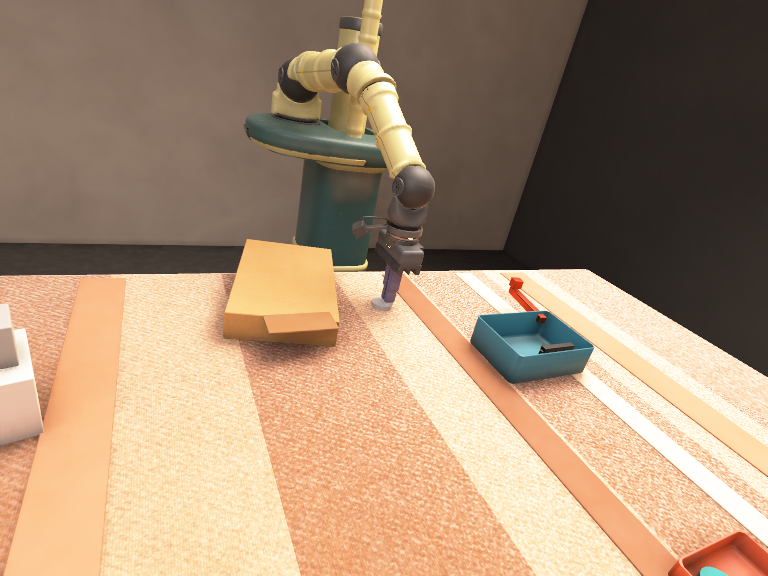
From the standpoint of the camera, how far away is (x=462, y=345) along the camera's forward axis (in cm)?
83.7

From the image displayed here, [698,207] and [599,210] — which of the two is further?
[599,210]

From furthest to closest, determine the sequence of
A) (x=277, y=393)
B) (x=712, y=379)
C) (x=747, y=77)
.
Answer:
(x=747, y=77)
(x=712, y=379)
(x=277, y=393)

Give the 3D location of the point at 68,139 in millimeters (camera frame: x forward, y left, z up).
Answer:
(2233, 1562, 735)

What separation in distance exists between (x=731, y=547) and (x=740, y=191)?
7.632 ft

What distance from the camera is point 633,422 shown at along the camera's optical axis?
73.1 centimetres

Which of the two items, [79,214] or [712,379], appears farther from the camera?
[79,214]

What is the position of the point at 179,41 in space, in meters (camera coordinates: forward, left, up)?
(2.222, 1.007, 1.214)

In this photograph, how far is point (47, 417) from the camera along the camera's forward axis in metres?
0.52

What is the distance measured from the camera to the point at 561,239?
3.26m

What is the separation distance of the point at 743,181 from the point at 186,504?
277.3 centimetres

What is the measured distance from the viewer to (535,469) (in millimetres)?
601

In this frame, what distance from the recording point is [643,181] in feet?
8.87

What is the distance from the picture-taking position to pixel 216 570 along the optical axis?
412mm

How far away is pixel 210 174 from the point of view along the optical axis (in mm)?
2581

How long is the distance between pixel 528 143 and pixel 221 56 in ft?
7.21

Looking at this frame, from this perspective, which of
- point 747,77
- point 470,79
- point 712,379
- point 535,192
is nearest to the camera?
point 712,379

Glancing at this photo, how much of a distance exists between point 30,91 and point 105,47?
0.40 metres

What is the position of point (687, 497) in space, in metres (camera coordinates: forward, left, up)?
(0.611, -0.411, -0.284)

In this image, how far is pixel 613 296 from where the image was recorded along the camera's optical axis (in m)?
1.22

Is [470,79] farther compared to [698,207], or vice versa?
[470,79]

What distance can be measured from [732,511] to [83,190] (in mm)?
2815

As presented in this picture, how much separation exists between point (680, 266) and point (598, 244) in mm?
549
